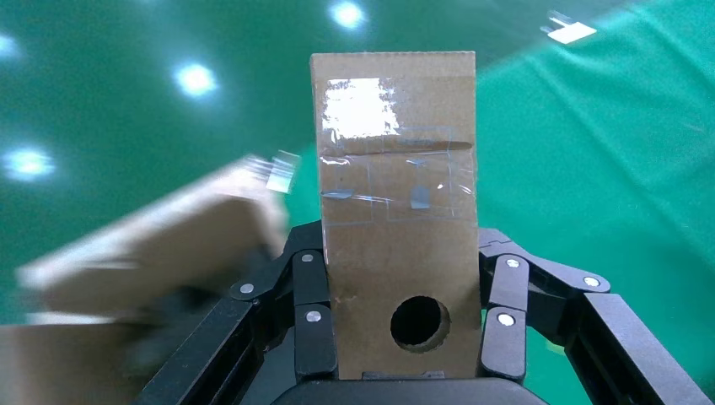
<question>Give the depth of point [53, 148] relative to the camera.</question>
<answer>The camera is 593 mm from point [53, 148].</answer>
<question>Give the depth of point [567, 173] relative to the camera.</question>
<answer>The camera is 608 mm from point [567, 173].</answer>
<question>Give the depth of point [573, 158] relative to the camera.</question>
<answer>The camera is 615 mm from point [573, 158].</answer>
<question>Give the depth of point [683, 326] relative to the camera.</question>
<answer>The camera is 543 mm from point [683, 326].</answer>
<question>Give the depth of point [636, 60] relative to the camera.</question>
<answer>The camera is 671 mm from point [636, 60].</answer>
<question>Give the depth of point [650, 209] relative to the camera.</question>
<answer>The camera is 594 mm from point [650, 209].</answer>
